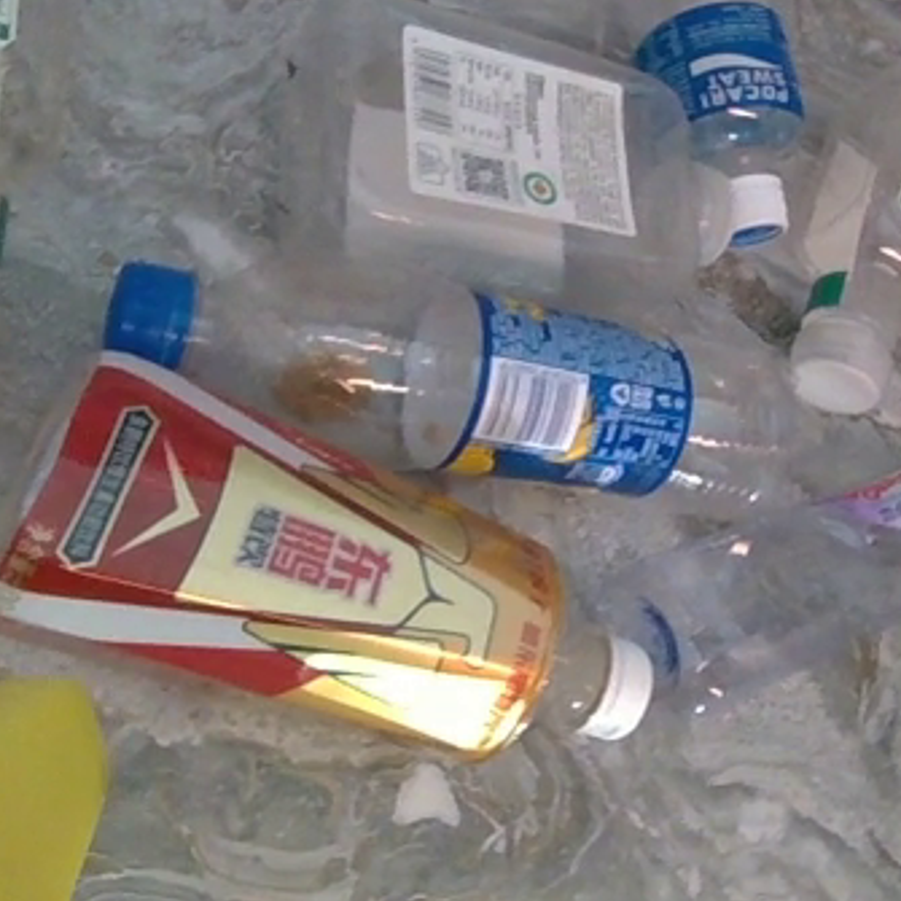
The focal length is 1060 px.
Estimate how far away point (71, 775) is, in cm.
9.0
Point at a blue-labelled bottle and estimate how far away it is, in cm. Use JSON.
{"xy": [708, 33], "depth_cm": 41.1}
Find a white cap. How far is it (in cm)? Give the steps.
Pixel: (625, 697)
Endpoints: (606, 740), (637, 646)
Size in pixels = sqrt((637 - 606)^2 + (740 - 646)^2) = 99 px
True size: about 2.9 cm
Distance from the camera = focal length * true size / size in pixels = 1060 * 2.9 / 99 = 31.1 cm
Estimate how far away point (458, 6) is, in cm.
41.7
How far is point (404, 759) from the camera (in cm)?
31.6
